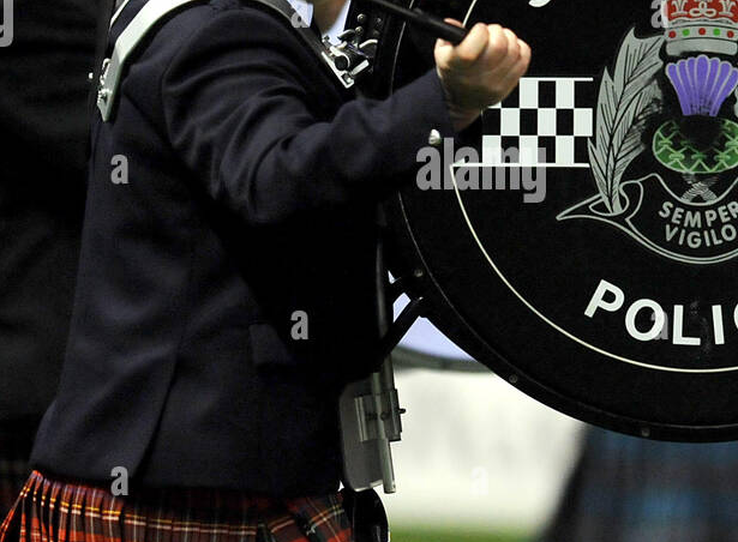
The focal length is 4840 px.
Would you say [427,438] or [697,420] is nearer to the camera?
[697,420]

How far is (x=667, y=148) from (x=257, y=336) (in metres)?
0.53

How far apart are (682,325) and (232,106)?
66cm

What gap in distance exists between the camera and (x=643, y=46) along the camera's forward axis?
5531mm

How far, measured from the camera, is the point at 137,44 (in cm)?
548

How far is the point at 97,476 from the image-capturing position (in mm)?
5499

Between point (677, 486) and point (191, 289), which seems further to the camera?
point (677, 486)

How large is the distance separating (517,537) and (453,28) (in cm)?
936

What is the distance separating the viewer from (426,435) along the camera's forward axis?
46.2 ft

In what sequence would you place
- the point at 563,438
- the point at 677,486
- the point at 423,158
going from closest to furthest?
the point at 423,158
the point at 677,486
the point at 563,438

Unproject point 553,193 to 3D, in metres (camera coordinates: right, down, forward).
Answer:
(0.21, -0.09, 5.57)

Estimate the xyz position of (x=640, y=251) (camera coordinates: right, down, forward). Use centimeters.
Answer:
(31, -2, 557)

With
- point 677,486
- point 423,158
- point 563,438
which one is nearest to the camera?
point 423,158

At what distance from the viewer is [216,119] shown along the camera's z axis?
521 centimetres

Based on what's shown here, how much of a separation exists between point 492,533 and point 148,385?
909 centimetres

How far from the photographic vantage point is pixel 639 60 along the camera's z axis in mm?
5535

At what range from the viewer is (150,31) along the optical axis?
17.9 ft

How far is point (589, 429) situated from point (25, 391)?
341 cm

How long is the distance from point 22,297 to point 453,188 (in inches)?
65.3

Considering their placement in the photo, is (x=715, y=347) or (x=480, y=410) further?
(x=480, y=410)

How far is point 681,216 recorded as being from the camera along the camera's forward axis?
5.57 m

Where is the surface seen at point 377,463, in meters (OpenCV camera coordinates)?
(0.01, 0.22, 5.62)

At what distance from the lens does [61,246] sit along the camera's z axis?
7118 millimetres
